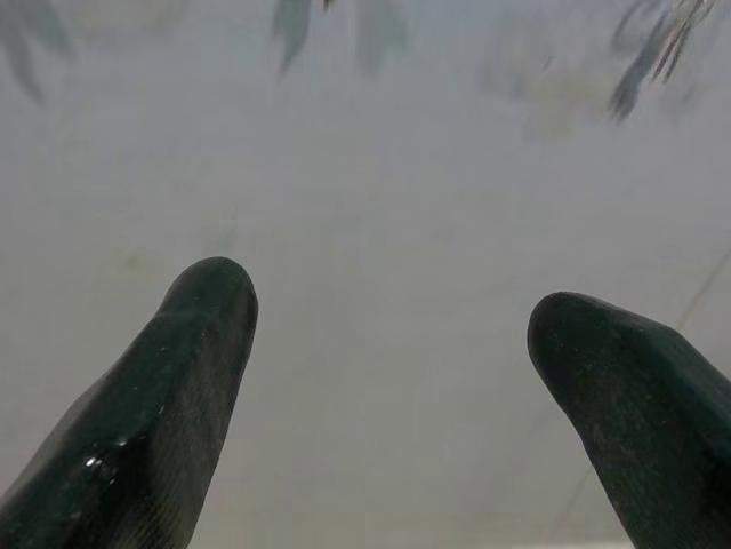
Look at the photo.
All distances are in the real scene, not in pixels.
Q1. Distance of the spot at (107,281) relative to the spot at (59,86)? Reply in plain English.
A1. Straight-line distance, the spot at (59,86) to the spot at (107,281): 14.6 cm.

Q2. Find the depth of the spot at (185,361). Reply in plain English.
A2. Measured from the camera, the spot at (185,361) is 6.5 cm away.

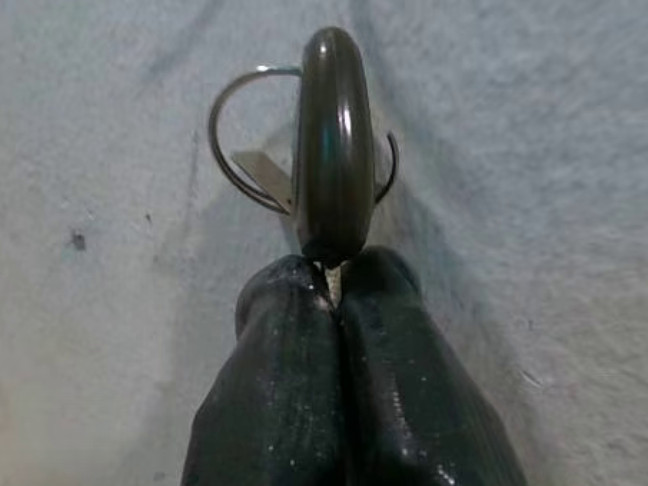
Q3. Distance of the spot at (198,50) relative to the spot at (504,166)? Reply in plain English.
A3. Straight-line distance, the spot at (504,166) to the spot at (198,50): 7.1 cm.

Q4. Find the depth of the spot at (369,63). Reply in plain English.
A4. Measured from the camera, the spot at (369,63) is 10.0 cm away.

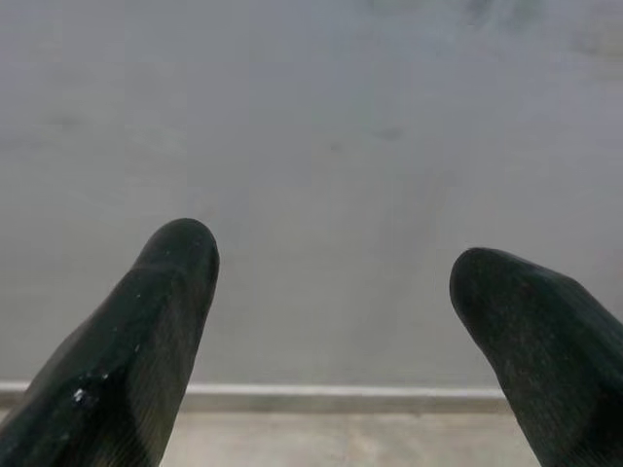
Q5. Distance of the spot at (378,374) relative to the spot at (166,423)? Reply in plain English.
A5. Straight-line distance, the spot at (166,423) to the spot at (378,374): 77.6 cm.

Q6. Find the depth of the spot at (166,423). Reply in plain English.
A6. Measured from the camera, the spot at (166,423) is 7.2 cm away.

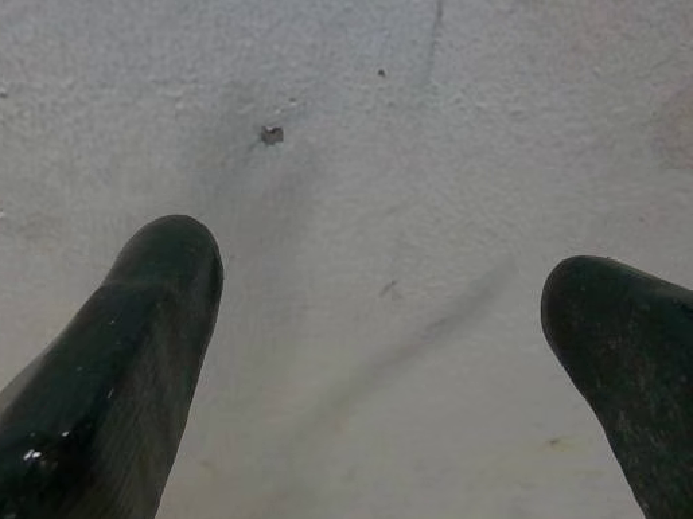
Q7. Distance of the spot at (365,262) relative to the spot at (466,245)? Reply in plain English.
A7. Straight-line distance, the spot at (466,245) to the spot at (365,262): 4.0 cm.

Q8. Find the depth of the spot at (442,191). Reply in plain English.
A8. Measured from the camera, the spot at (442,191) is 19.7 cm away.

